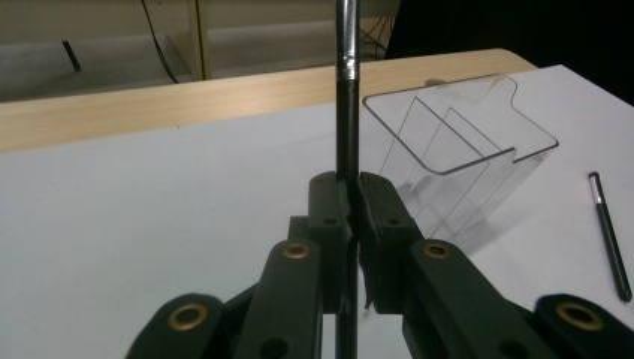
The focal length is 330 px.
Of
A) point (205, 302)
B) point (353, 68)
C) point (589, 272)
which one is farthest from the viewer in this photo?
point (589, 272)

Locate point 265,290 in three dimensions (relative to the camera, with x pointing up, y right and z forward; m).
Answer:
(-0.021, -0.010, 0.061)

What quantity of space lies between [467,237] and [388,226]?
20.5 cm

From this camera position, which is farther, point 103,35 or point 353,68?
point 103,35

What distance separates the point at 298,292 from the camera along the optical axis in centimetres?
6.1

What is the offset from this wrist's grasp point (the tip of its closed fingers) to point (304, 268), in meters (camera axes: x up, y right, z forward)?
(-0.011, -0.012, -0.046)

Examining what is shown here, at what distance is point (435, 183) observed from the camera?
0.145 m

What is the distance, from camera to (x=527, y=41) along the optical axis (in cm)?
105.9

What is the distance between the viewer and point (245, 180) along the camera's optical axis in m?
0.250

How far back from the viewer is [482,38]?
1.218 meters

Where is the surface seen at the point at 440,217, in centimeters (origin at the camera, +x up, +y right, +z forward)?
(-2.2, 7.0, 18.6)

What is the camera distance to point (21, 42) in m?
1.004

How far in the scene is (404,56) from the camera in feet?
4.539

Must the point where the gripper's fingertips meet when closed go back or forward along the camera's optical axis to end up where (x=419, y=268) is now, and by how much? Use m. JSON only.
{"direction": "back", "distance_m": 0.046}

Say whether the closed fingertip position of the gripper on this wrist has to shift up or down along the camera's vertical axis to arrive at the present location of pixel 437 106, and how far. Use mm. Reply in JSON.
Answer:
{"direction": "up", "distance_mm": 55}

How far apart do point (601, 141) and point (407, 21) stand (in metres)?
1.045

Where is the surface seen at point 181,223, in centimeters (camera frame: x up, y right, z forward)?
(-2.9, -9.1, 21.6)

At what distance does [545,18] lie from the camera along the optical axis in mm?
994

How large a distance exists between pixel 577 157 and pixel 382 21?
183.1cm

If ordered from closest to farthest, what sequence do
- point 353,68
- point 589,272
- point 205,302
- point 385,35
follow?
point 205,302, point 353,68, point 589,272, point 385,35

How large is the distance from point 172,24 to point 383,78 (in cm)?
108.5

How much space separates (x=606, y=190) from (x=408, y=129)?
268mm

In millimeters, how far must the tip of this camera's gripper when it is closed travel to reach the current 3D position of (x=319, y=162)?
166

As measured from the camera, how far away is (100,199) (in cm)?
21.7

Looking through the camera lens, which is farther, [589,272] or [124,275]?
[589,272]

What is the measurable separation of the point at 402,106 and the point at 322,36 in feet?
6.365

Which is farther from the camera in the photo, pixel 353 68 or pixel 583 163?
pixel 583 163
